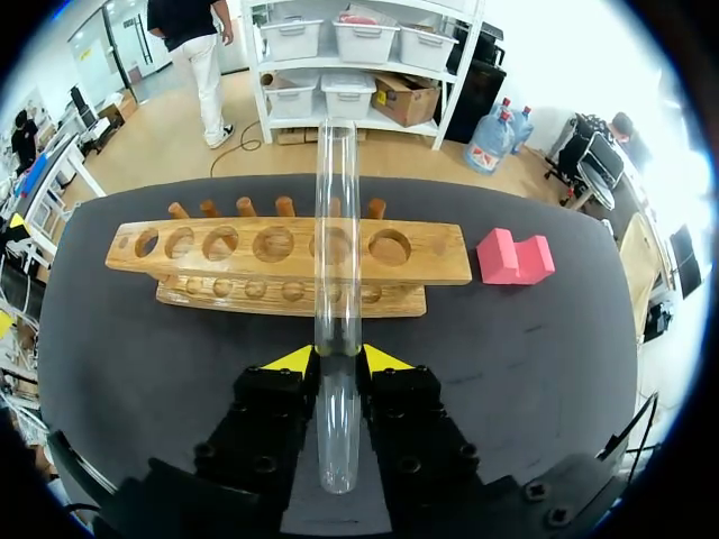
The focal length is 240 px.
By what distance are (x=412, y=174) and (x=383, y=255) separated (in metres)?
1.354

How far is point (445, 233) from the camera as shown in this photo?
124 millimetres

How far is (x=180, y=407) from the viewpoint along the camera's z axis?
139 millimetres

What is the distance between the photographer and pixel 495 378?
165mm

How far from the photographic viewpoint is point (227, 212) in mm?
223

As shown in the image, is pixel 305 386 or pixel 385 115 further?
pixel 385 115

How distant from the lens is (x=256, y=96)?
1.064 m

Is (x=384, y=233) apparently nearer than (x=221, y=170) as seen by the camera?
Yes

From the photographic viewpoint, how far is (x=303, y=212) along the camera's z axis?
8.90 inches

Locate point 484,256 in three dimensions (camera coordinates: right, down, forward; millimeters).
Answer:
(137, -4, 204)

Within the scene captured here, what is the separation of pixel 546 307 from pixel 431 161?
4.671ft

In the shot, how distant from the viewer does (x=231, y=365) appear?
0.533ft

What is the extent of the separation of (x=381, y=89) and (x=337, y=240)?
1.508 m

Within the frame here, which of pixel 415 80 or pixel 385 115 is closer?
pixel 415 80

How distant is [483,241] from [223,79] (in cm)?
338.6

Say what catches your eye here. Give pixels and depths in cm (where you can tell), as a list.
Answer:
- clear glass test tube [336,257]
- wooden rack [291,253]: 11.5 cm
- pink block [515,255]: 17.8 cm

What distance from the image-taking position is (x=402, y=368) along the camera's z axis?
0.276 feet

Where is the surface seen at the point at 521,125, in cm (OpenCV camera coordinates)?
(139.7, -107.4, 124.4)
